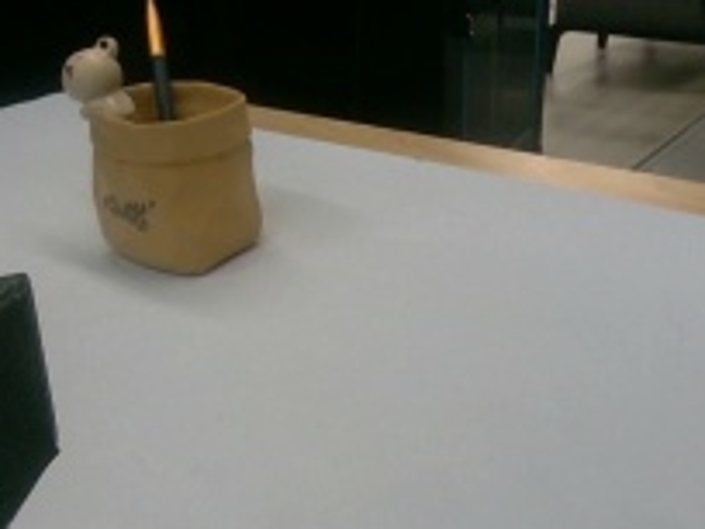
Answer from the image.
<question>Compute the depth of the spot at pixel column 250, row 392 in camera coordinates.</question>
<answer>Depth: 28.3 centimetres.</answer>
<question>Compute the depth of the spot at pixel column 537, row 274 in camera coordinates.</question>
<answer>Depth: 35.3 centimetres.</answer>
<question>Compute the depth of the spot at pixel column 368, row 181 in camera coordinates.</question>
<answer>Depth: 47.3 centimetres.</answer>
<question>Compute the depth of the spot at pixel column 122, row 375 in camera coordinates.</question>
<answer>Depth: 30.0 centimetres.</answer>
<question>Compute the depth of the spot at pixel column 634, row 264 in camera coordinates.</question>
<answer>Depth: 35.5 centimetres.</answer>
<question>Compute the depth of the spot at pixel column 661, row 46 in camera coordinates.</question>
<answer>Depth: 401.3 centimetres.</answer>
